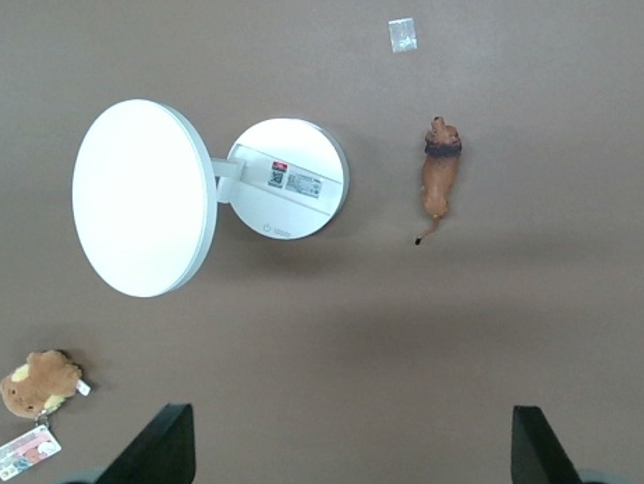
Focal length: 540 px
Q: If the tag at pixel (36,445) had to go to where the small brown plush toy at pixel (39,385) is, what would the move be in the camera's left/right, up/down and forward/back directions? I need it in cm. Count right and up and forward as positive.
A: [3.1, 8.3, -4.3]
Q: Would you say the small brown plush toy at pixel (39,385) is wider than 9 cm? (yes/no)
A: no
